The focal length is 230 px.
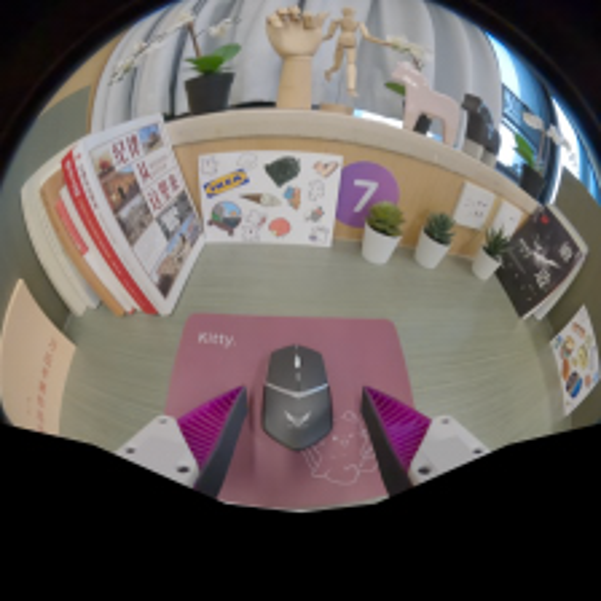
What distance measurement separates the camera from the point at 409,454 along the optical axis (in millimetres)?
75

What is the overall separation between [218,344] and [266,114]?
304 mm

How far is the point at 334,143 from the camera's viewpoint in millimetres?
275

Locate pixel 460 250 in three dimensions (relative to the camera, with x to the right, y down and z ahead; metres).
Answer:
(0.341, -0.105, 0.411)

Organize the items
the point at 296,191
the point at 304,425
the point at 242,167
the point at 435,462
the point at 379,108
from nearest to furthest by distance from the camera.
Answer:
1. the point at 435,462
2. the point at 304,425
3. the point at 242,167
4. the point at 296,191
5. the point at 379,108

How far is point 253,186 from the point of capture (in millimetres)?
315

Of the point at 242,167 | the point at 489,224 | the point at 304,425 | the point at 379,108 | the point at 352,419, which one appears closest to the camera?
the point at 304,425

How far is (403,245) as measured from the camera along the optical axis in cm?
40.8

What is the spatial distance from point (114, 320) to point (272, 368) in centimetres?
24.9

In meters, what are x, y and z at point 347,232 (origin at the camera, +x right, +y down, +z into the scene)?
(0.081, -0.117, 0.391)

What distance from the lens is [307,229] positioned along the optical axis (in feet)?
1.195

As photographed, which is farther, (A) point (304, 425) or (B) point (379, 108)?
(B) point (379, 108)

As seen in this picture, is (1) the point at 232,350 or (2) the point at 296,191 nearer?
(1) the point at 232,350

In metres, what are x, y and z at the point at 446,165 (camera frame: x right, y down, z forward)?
(0.236, -0.218, 0.276)

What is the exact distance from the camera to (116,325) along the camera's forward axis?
0.250 m

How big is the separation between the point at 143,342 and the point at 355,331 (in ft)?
0.870

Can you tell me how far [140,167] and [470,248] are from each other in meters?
0.599

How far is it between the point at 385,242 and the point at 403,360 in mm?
175

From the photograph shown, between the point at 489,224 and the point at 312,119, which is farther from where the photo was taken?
the point at 489,224

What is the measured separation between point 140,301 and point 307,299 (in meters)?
0.220

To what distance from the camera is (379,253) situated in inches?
13.78

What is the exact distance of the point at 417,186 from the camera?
31.5 cm

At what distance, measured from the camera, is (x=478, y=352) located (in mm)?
265
